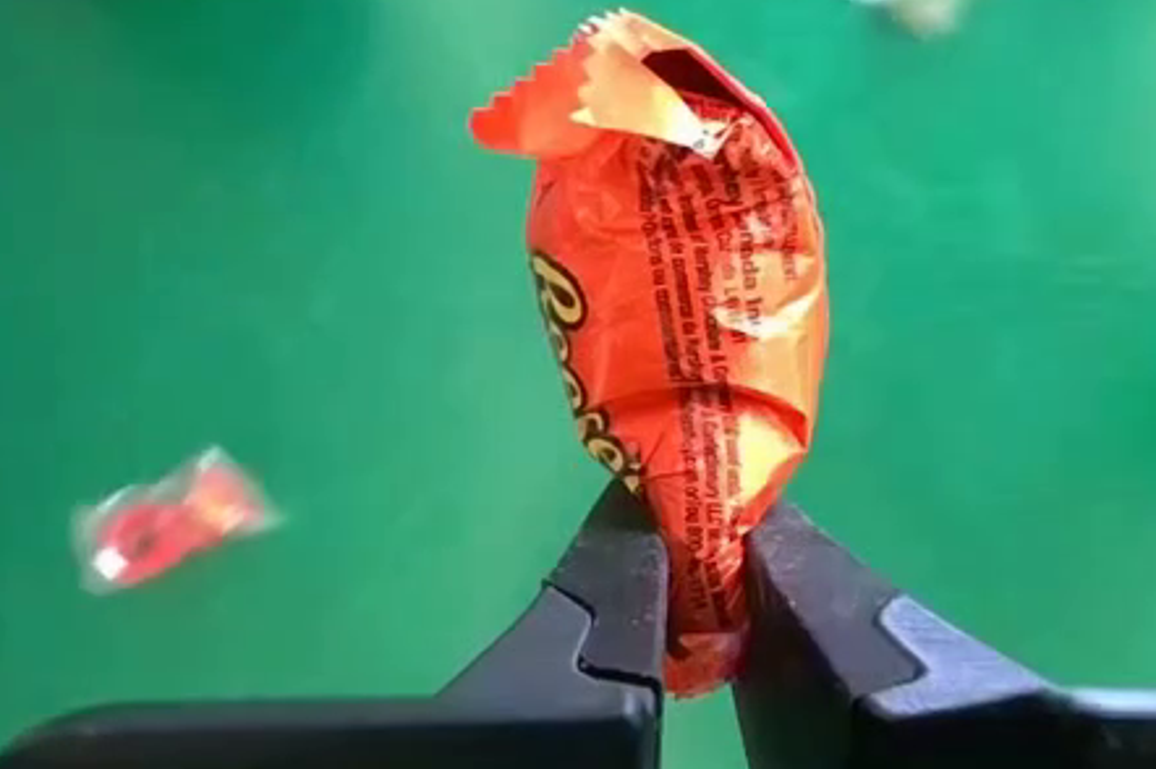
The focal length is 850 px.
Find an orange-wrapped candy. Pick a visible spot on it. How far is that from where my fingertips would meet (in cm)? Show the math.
Where the fingertips would meet: pixel (716, 532), depth: about 10.9 cm
Orange-wrapped candy: pixel (673, 223), depth: about 8.7 cm
Forward = object depth - fingertip depth = 8.7 - 10.9 = -2.2 cm
Right of the fingertips: about -0.6 cm
Down from the fingertips: about -3.5 cm
Total distance = sqrt(forward^2 + right^2 + down^2) = sqrt((-2.2)^2 + (-0.6)^2 + (-3.5)^2) = 4.2 cm
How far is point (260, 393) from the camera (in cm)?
31.3
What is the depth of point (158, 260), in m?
0.322
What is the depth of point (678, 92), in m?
0.089
